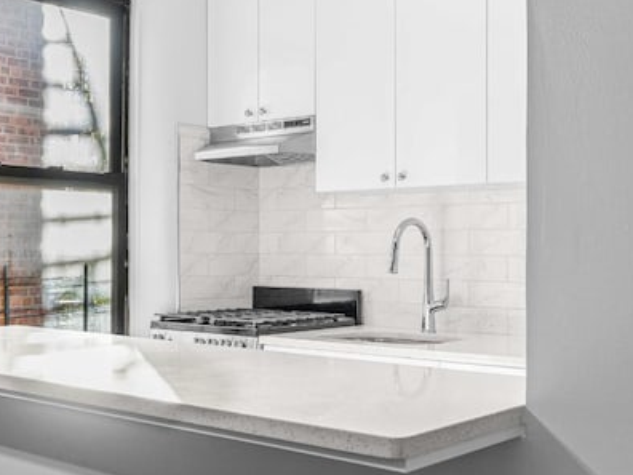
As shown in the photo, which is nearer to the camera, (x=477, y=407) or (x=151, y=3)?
(x=477, y=407)

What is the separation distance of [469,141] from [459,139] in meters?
0.05

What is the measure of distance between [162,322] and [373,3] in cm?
154

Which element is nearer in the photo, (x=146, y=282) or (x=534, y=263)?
(x=534, y=263)

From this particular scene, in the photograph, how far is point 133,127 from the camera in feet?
13.1

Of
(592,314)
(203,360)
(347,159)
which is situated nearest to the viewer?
(592,314)

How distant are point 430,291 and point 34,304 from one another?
160 cm

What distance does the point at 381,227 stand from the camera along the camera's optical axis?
401 cm

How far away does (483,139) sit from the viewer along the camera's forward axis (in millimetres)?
3315

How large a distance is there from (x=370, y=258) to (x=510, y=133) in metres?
1.03

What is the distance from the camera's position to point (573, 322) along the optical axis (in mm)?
1336

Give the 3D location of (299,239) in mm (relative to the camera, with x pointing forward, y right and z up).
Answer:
(4311, -79, -8)

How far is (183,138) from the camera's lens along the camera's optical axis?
4.13 metres

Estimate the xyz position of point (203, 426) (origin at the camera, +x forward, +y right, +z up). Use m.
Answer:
(1.38, -0.17, -0.28)

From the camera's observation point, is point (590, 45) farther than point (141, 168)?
No

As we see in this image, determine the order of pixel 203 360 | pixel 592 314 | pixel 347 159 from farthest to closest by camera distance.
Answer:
pixel 347 159 → pixel 203 360 → pixel 592 314

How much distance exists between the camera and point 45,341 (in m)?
2.30

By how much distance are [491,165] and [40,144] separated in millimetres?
1776

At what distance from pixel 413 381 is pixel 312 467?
236 mm

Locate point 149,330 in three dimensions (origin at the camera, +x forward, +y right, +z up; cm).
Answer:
(396, -72, -40)

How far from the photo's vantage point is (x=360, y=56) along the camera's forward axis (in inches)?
145

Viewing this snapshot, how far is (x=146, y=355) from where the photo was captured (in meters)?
2.00

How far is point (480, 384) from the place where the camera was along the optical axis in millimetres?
1606
